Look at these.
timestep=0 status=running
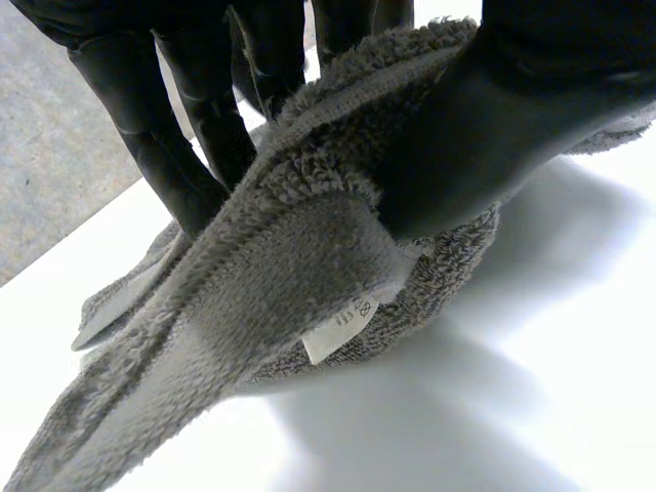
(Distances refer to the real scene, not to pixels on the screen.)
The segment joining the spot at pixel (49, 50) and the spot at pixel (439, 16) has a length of 62 cm.
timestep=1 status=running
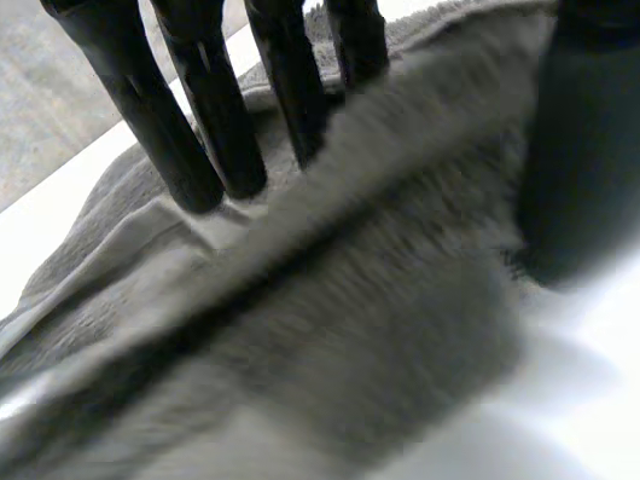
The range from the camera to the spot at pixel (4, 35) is 64 cm.
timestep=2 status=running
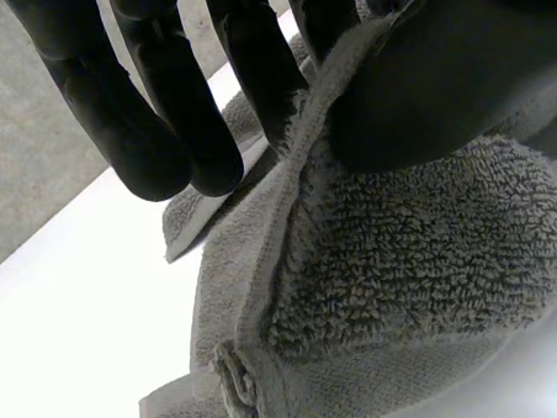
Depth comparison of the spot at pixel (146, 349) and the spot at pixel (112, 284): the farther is the spot at pixel (112, 284).
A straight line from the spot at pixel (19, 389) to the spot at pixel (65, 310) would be 9 cm long.
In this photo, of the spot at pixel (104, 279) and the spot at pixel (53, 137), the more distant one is the spot at pixel (53, 137).
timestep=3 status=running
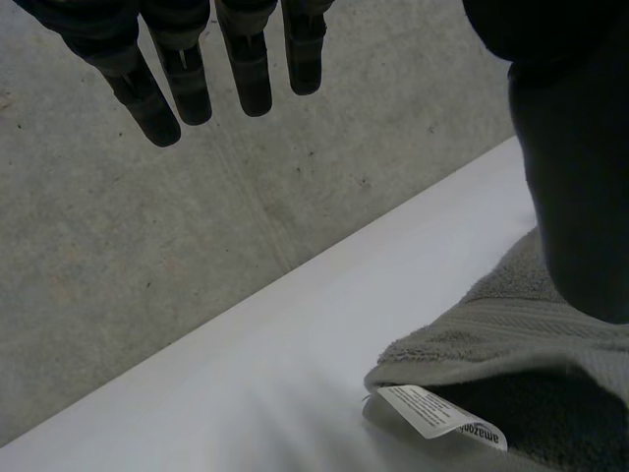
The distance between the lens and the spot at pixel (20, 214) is 53 cm.
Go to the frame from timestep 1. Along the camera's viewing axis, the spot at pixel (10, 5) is 64 cm out.
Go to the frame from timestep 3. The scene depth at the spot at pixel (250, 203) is 66 cm.
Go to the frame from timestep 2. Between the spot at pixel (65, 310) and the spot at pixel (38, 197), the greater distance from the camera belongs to the spot at pixel (38, 197).
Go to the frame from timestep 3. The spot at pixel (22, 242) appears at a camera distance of 53 cm.
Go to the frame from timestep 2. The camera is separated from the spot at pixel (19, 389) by 48 cm.
